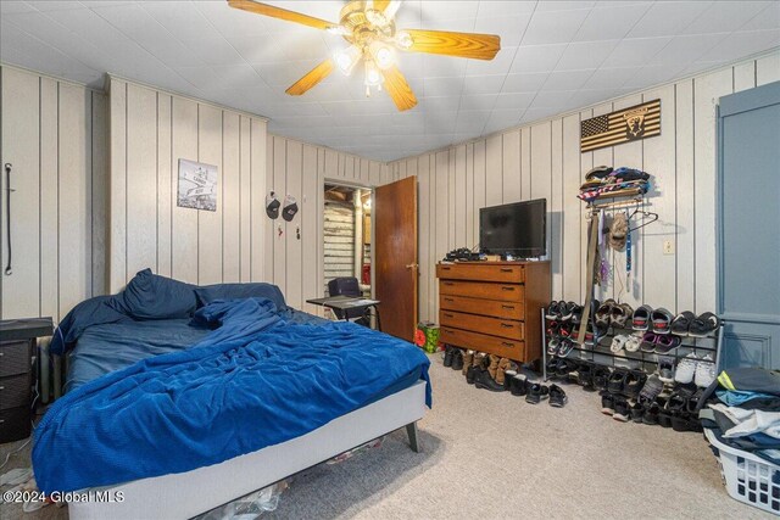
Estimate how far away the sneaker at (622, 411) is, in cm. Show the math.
Edges: (621, 398), (621, 421)
Real span across the line of sight ≈ 16.6 cm
Span in pixels = 421 - 398 = 23 px
Focal length ≈ 330 px
Depth = focal length * real span / span in pixels = 330 * 16.6 / 23 = 238.2 cm
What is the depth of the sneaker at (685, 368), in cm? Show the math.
Edges: (692, 352), (684, 384)
Real span across the line of sight ≈ 22.9 cm
Span in pixels = sqrt((692 - 684)^2 + (384 - 352)^2) = 33 px
Depth = focal length * real span / span in pixels = 330 * 22.9 / 33 = 229.0 cm
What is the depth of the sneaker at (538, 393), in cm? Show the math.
Edges: (525, 393), (548, 393)
Real span across the line of sight ≈ 18.2 cm
Span in pixels = 548 - 525 = 23 px
Depth = focal length * real span / span in pixels = 330 * 18.2 / 23 = 261.1 cm
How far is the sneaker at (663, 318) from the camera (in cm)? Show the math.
Edges: (662, 307), (662, 333)
Real span across the line of sight ≈ 19.0 cm
Span in pixels = 333 - 307 = 26 px
Depth = focal length * real span / span in pixels = 330 * 19.0 / 26 = 241.2 cm
